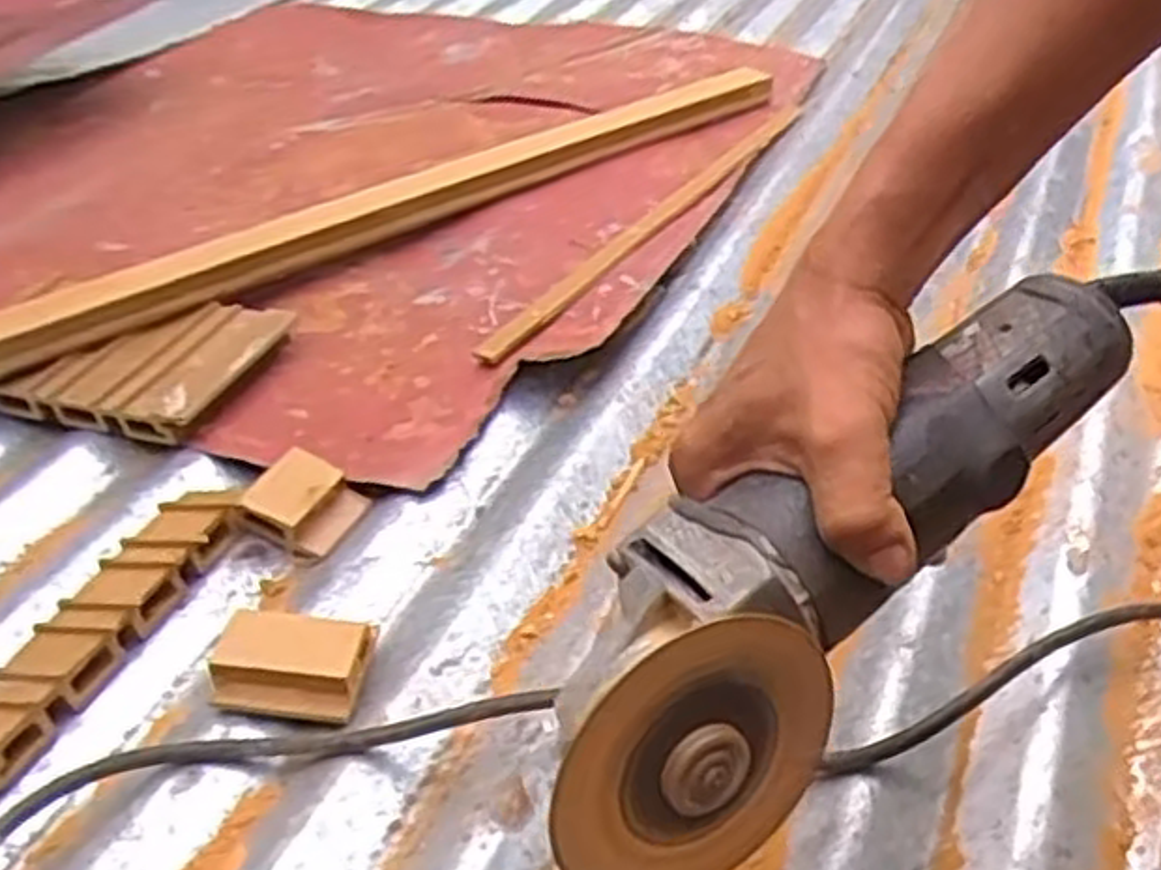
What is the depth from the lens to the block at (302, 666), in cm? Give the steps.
Edges: (208, 662), (369, 662)
Physical span across the view ≈ 8.0 cm
Span in the image = 369 − 208 = 161 px
Focal length ≈ 1140 px
Distance = focal length × physical span ÷ span in the image = 1140 × 8.0 ÷ 161 = 56.6 cm
